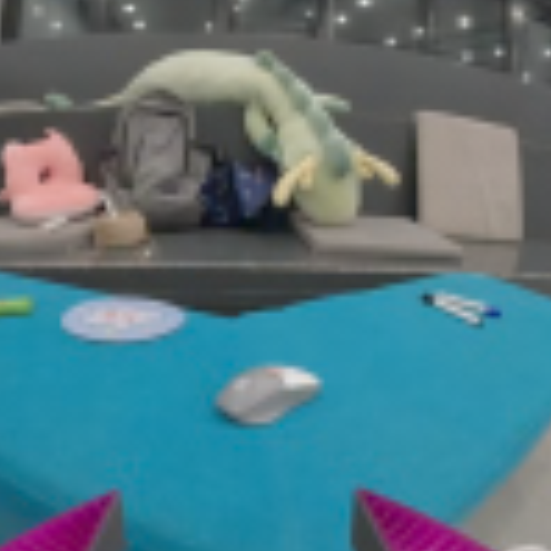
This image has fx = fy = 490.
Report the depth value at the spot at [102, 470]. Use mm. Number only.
396

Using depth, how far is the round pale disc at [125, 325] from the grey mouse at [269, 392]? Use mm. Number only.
320

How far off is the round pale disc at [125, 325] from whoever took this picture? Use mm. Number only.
725

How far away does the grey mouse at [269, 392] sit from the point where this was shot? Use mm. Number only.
503

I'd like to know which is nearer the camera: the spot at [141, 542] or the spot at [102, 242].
spot at [141, 542]

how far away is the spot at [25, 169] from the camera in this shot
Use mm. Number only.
1381

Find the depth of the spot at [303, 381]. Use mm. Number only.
536

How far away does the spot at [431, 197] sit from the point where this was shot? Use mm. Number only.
1702

